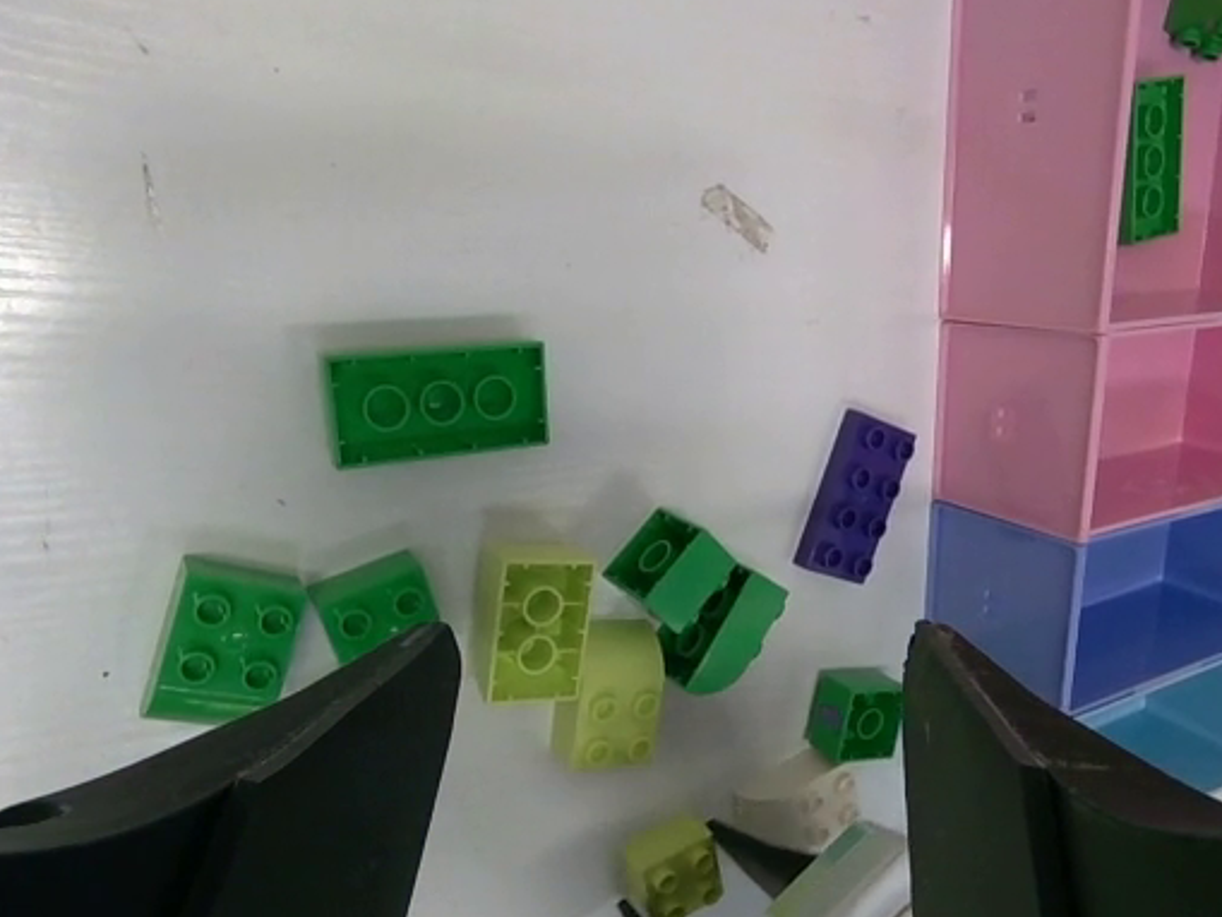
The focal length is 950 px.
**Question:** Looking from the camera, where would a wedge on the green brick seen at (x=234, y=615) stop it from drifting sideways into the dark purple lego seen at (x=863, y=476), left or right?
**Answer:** Right.

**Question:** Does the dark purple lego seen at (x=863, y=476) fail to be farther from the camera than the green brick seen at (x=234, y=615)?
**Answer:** No.

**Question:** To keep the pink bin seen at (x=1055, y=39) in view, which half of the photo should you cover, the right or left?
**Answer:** Left.

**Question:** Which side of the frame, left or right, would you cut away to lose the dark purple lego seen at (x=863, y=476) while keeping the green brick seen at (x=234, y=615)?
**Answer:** Right.

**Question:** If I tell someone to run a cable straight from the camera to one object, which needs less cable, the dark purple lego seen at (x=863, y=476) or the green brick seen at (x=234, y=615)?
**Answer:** The green brick.

